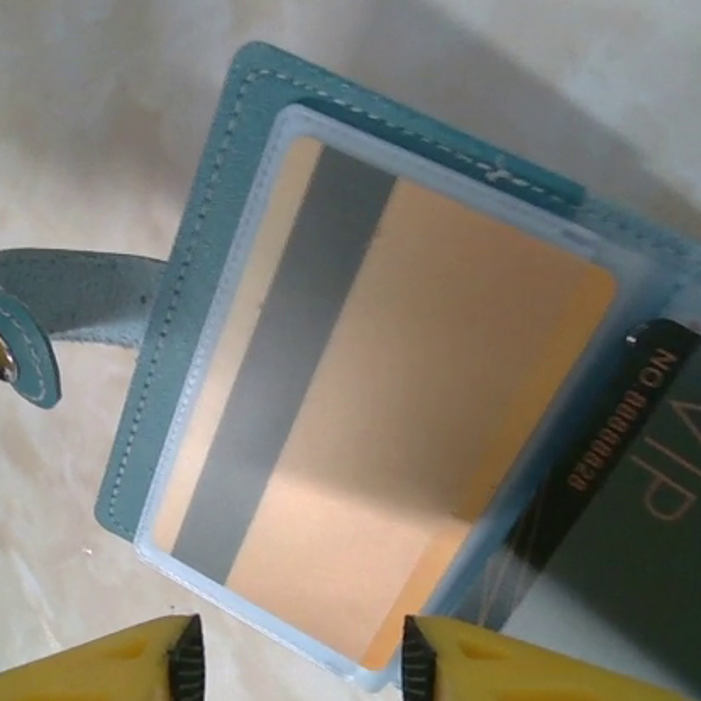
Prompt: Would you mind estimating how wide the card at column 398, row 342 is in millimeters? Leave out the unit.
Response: 54

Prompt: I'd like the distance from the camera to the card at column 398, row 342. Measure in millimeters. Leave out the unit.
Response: 108

